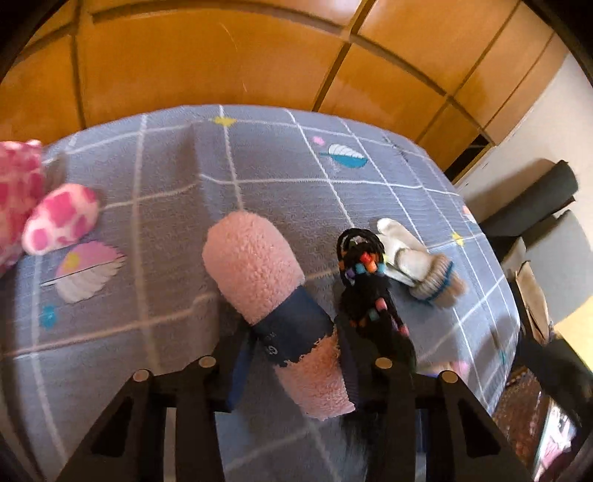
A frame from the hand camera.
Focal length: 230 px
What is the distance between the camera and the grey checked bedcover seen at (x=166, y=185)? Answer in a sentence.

From the lens, the grey checked bedcover seen at (x=166, y=185) is about 17.0 cm away.

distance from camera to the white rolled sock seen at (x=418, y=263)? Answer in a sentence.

The camera's distance to the white rolled sock seen at (x=418, y=263) comes out to 18.1 cm.

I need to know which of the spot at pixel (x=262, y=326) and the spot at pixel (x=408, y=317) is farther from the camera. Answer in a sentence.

Of the spot at pixel (x=262, y=326) and the spot at pixel (x=408, y=317), the more remote from the camera is the spot at pixel (x=408, y=317).

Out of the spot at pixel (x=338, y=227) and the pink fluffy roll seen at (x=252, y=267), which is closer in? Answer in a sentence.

Between the spot at pixel (x=338, y=227) and the pink fluffy roll seen at (x=252, y=267), the one closer to the camera is the pink fluffy roll seen at (x=252, y=267).

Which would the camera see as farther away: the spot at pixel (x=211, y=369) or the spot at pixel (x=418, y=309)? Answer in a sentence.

Looking at the spot at pixel (x=211, y=369) and the spot at pixel (x=418, y=309), the one further back is the spot at pixel (x=418, y=309).

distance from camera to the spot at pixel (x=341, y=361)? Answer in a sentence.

The scene depth at the spot at pixel (x=341, y=361) is 9.9 cm.

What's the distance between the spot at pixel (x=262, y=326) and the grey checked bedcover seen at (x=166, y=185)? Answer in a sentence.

In the real scene, the spot at pixel (x=262, y=326) and the grey checked bedcover seen at (x=166, y=185) are separated by 15.2 cm, point to point.

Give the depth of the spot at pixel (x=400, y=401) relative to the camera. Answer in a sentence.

The spot at pixel (x=400, y=401) is at a depth of 5.5 cm.

